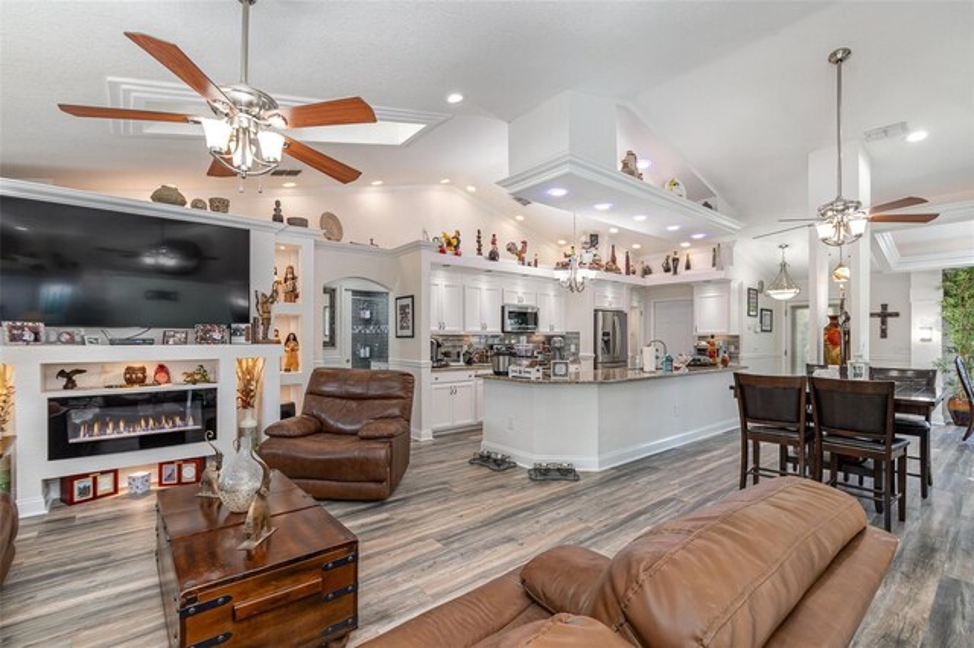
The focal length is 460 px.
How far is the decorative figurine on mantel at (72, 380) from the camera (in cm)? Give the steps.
Edge pixels: (56, 373), (85, 373)
True size ≈ 24.7 cm
Apparent size = 85 - 56 = 29 px
Distance = focal length * true size / apparent size = 460 * 24.7 / 29 = 391.8 cm
